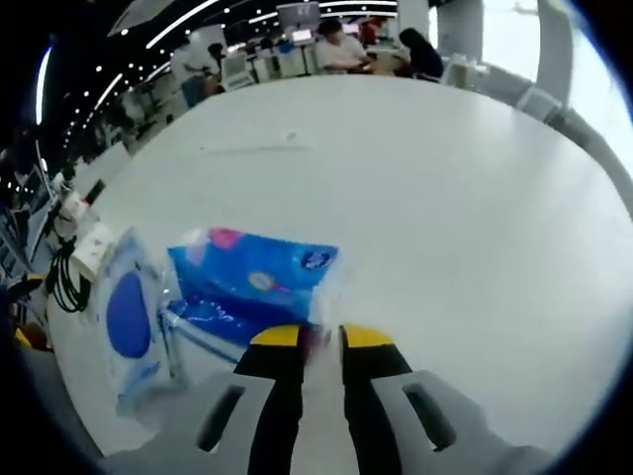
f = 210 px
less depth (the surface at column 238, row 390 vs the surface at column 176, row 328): The surface at column 238, row 390
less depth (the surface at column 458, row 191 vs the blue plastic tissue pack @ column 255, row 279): The blue plastic tissue pack @ column 255, row 279
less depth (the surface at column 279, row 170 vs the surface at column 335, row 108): The surface at column 279, row 170
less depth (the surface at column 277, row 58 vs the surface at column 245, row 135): The surface at column 245, row 135
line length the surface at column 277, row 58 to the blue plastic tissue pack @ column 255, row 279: 462.2 cm
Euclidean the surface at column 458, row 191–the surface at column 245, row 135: 36.3 cm
